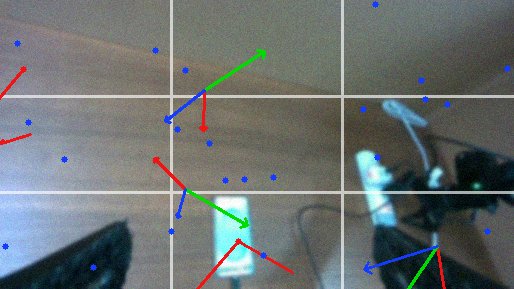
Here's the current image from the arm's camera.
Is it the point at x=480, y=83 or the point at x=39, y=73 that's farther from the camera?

point at x=480, y=83

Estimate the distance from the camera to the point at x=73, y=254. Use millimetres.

68

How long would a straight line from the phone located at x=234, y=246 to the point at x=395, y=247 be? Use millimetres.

432

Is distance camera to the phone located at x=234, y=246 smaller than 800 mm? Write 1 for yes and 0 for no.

1

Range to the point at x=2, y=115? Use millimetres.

438

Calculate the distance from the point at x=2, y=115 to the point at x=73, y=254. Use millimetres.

538

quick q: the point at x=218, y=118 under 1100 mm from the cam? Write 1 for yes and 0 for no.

1

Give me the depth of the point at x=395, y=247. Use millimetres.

86

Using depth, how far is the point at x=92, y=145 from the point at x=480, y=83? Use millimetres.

1093

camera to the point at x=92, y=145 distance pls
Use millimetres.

472

